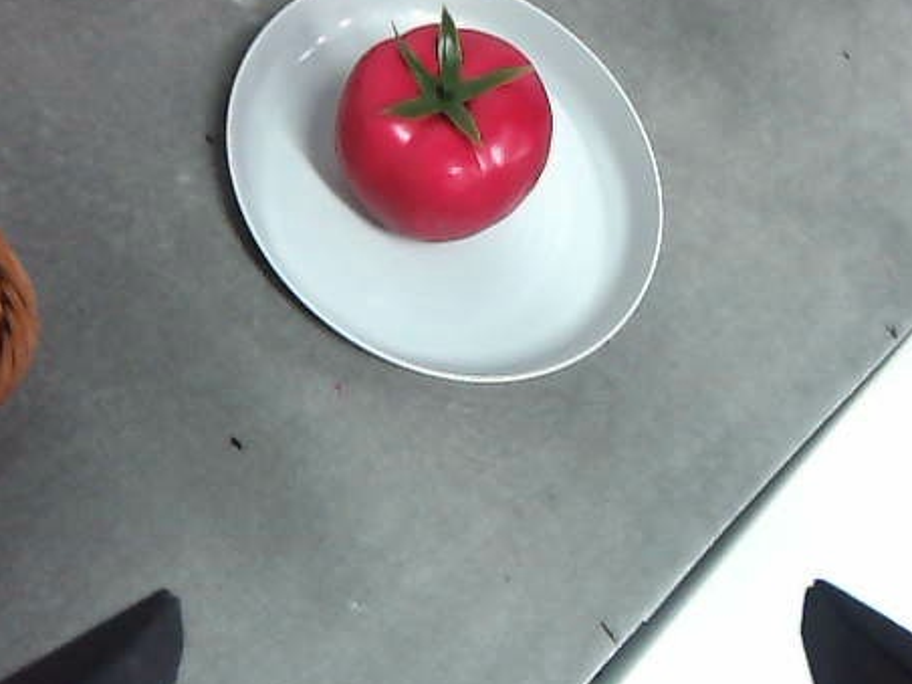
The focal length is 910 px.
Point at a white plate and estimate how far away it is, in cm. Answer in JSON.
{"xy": [505, 303], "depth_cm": 38.6}
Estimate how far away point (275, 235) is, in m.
0.355
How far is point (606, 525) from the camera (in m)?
0.374
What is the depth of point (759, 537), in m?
0.397
